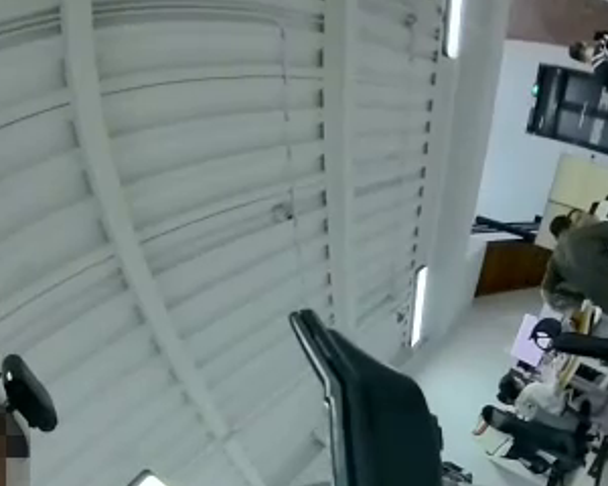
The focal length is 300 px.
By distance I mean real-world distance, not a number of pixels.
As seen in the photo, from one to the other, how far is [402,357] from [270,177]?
3026 mm

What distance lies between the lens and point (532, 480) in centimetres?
194.5

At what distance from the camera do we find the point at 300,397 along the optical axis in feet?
9.202

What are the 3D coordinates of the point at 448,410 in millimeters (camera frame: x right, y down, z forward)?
(1704, 1981, 3030)

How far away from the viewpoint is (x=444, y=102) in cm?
293.9

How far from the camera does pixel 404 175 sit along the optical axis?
301.0 centimetres

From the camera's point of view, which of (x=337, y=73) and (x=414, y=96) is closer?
(x=337, y=73)

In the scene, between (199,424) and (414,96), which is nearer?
(199,424)

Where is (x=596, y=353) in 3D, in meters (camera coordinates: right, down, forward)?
(1.474, 0.470, 1.032)

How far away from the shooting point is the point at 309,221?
2.471 meters

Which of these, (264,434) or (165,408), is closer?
(165,408)

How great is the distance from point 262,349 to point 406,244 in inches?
76.18

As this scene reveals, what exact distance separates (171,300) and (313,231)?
45.54 inches

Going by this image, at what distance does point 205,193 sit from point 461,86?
2707 mm

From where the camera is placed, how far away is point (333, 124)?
2.280m

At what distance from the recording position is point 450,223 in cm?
352.9

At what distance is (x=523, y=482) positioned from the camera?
1.969 m

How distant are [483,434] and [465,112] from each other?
10.512 feet

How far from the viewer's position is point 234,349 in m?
2.282

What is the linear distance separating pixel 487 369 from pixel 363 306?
201.3 cm

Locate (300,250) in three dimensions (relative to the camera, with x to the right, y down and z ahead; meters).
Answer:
(-0.025, 0.053, 2.488)
